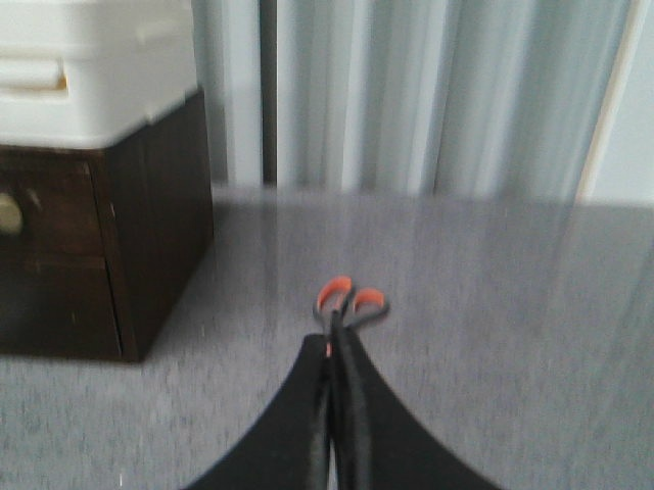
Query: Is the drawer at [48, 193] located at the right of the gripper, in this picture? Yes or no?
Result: no
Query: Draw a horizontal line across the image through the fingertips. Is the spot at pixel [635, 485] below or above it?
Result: below
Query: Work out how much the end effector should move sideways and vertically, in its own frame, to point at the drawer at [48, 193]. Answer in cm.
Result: left by 20.4 centimeters and down by 3.1 centimeters
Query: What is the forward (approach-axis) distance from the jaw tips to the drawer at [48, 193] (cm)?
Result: 25.4 centimeters
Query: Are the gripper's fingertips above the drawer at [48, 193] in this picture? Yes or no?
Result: no
